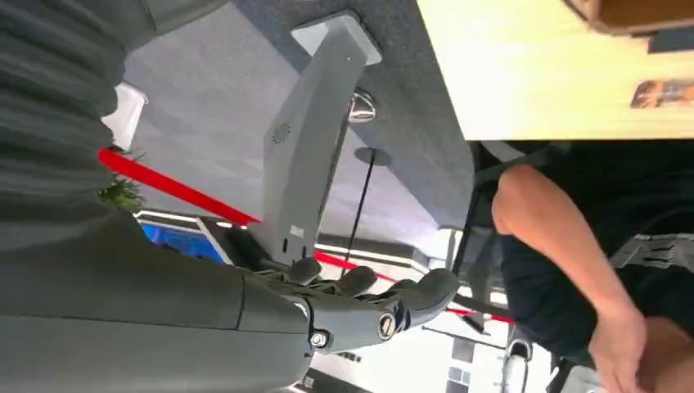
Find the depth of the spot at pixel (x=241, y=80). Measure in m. Maybe 2.124 meters.
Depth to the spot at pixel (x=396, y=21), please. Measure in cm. About 142.3 centimeters.
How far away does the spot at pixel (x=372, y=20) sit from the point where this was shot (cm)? The depth is 144.8 centimeters.
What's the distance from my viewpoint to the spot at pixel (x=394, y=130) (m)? About 2.274 meters from the camera.
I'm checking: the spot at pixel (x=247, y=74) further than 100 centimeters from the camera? yep
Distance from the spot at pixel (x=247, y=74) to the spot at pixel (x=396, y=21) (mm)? Best guess: 996 millimeters.
